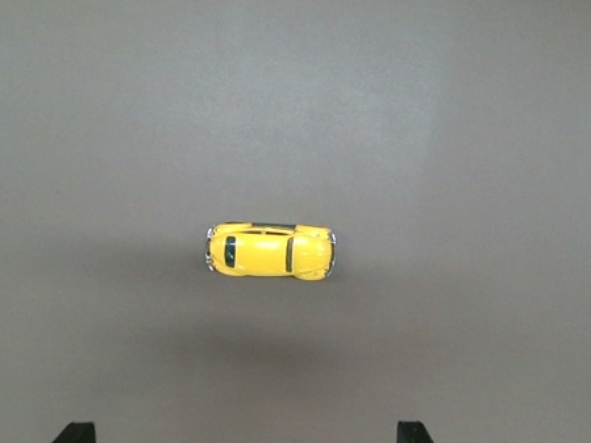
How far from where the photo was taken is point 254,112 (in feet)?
1.428

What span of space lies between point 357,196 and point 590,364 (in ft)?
0.876

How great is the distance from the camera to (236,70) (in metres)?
0.431

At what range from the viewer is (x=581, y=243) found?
0.457 m

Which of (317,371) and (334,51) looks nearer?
(334,51)

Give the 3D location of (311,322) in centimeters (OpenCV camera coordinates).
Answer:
(1.4, 9.1, 45.6)

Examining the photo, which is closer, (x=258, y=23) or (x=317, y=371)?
(x=258, y=23)

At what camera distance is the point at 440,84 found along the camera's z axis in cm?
43.8

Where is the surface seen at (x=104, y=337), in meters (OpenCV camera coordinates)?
(-0.172, 0.104, 0.450)

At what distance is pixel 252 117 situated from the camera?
17.16 inches

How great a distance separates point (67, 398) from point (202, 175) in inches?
9.45

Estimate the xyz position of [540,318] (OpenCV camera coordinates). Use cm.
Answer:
(22.1, 8.8, 46.3)

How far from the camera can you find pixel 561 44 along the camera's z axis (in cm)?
43.8

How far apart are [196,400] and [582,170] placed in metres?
0.399

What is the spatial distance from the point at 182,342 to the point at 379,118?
0.262 m

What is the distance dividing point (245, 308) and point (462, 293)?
0.195 meters

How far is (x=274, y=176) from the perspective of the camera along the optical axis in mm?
442

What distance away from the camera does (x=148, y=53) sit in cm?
42.7

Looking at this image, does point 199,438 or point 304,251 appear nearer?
point 304,251

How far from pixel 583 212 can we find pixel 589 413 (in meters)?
0.189

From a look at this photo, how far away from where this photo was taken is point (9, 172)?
0.432m
